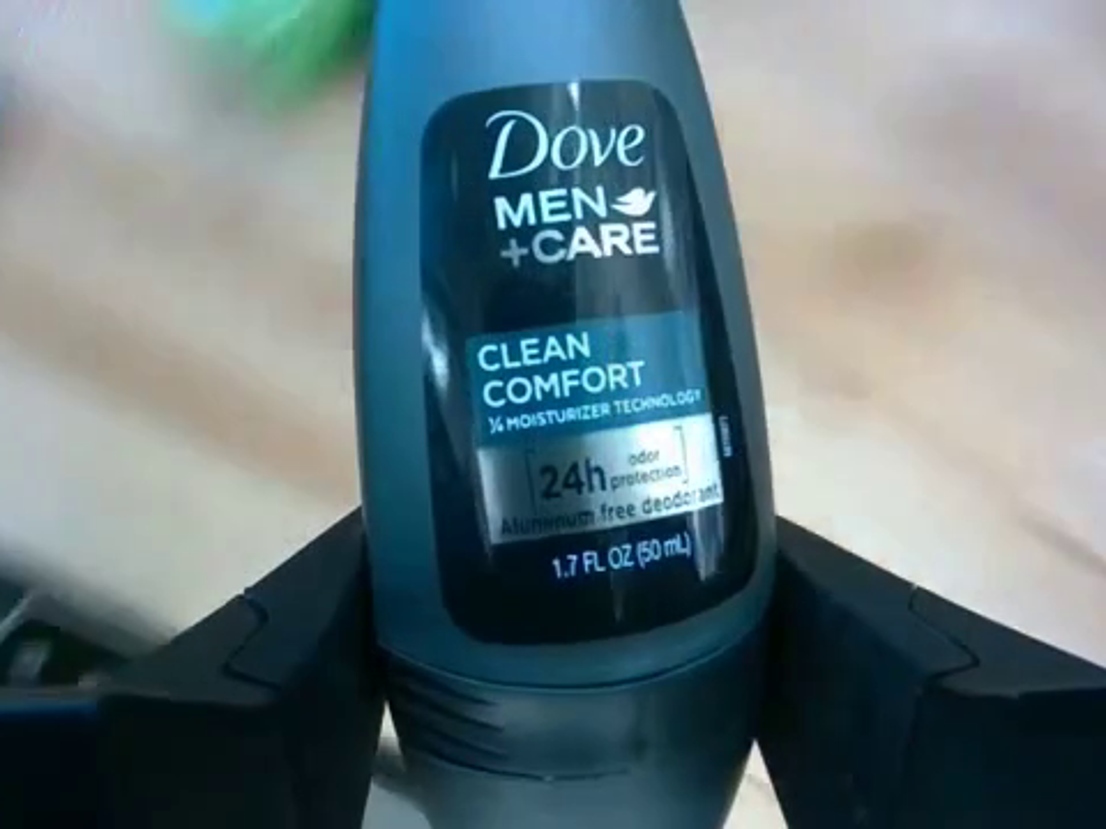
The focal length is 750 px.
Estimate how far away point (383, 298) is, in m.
0.076
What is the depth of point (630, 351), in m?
0.073
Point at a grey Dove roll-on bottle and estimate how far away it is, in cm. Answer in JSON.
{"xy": [565, 440], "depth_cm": 7.1}
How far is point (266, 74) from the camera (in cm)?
19.2
